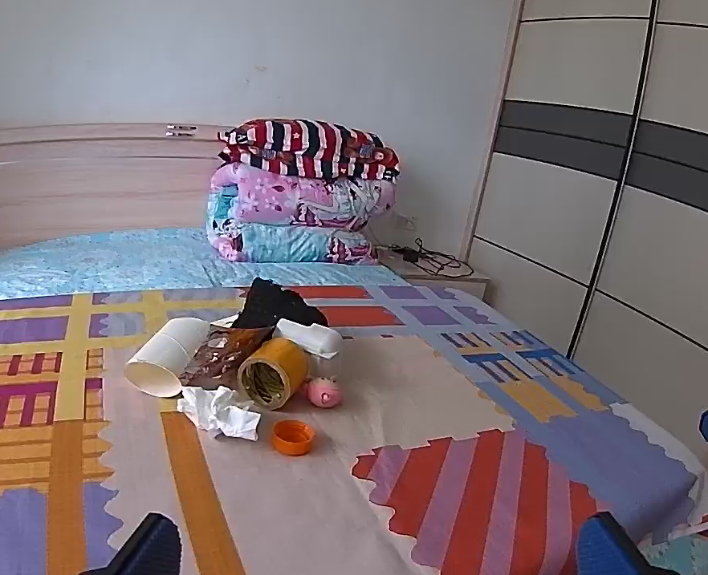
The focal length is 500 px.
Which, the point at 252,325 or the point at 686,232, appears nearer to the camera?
the point at 252,325

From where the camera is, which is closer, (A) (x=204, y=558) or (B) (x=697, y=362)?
(A) (x=204, y=558)

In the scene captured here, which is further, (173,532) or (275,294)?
(275,294)

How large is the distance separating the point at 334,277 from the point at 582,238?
1158 mm

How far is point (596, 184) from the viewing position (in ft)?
6.510

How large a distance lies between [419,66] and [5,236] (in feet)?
6.592

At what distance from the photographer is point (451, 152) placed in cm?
248.9

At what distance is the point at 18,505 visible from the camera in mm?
234

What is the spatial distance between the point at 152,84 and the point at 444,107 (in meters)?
1.393

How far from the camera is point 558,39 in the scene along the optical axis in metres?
2.126

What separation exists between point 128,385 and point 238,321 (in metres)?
0.118

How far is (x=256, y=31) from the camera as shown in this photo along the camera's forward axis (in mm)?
1897

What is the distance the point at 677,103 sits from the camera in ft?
5.279

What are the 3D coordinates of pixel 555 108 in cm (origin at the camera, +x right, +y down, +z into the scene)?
(95.6, -91.7, 217.2)

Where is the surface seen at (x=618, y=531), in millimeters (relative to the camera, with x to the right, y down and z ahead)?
(58, 51, 86)

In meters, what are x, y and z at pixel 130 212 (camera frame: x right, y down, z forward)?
(-0.936, -0.347, 1.924)

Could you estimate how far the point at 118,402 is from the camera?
359mm

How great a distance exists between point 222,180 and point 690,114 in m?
1.875

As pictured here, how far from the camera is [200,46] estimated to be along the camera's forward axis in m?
1.822

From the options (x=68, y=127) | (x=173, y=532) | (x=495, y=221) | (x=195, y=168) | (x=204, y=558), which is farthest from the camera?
(x=495, y=221)

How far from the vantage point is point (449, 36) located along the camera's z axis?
225.3 cm

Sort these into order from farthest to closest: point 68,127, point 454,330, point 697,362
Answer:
point 68,127 > point 697,362 > point 454,330

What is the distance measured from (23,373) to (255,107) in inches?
72.95
